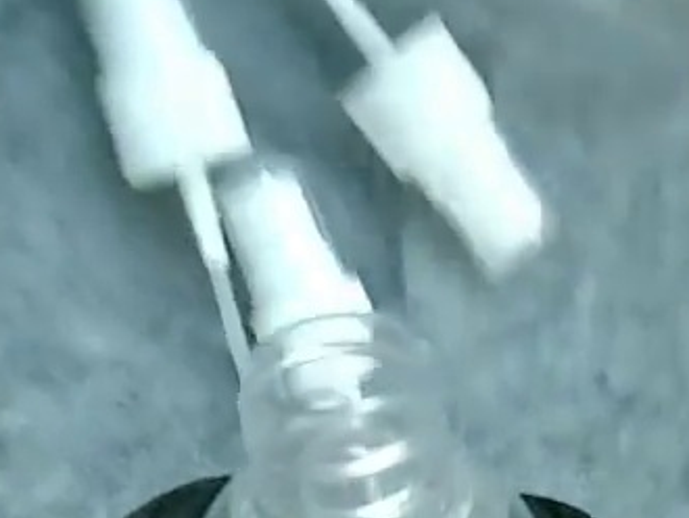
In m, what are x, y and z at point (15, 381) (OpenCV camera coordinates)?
(-0.064, 0.024, 0.186)

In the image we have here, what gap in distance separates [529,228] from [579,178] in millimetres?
22

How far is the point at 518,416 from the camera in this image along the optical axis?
0.633ft

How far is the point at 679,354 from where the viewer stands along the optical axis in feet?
0.634

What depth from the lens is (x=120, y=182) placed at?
0.601 ft

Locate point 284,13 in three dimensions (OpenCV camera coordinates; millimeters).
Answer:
(-11, -45, 181)

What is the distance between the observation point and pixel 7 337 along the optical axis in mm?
185

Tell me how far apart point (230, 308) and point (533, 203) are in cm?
6.2

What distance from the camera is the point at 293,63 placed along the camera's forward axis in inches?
7.17

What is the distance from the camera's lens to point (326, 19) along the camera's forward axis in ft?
0.595

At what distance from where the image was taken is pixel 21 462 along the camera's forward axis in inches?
7.39

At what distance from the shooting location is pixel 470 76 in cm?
17.5

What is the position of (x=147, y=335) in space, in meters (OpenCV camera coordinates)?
(-0.039, 0.015, 0.187)

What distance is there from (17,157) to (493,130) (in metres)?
0.089

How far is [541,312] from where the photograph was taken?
7.50 inches

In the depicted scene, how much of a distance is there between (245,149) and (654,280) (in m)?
0.087

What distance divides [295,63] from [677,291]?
0.090 meters

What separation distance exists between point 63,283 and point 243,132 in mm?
46

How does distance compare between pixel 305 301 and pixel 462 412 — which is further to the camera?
pixel 462 412
